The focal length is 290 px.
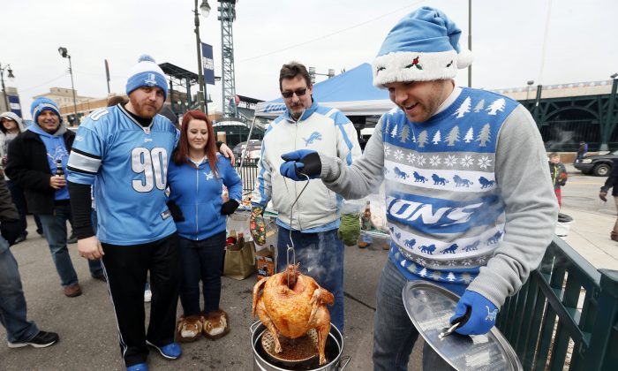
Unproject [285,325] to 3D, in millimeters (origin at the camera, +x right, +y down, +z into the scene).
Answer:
(-115, 688, 1442)

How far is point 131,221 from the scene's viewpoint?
7.72 feet

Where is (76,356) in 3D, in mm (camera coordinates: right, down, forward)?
(-2266, 1664, 2859)

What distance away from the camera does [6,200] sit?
2707 millimetres

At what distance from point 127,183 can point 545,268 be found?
2.88 m

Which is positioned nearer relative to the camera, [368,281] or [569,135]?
[368,281]

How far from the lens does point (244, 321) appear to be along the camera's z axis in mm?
3406

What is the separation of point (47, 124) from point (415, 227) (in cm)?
442

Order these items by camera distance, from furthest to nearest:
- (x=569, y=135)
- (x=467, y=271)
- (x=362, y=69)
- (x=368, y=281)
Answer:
(x=569, y=135), (x=362, y=69), (x=368, y=281), (x=467, y=271)

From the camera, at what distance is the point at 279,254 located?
278cm

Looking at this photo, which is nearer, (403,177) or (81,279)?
(403,177)

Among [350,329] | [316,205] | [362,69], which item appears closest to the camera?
[316,205]

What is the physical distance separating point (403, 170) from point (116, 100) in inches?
146

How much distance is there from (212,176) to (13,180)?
269 cm

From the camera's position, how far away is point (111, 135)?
226 cm

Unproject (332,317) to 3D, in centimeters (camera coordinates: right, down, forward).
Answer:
(22, 123, 274)

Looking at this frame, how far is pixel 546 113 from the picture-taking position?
2094cm

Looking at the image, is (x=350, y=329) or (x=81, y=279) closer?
(x=350, y=329)

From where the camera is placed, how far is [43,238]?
19.6ft

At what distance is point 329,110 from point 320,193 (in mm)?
770

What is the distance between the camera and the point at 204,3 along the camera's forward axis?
9523 millimetres

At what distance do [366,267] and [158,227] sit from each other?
3.30 meters

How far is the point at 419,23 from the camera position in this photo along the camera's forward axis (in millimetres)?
1328
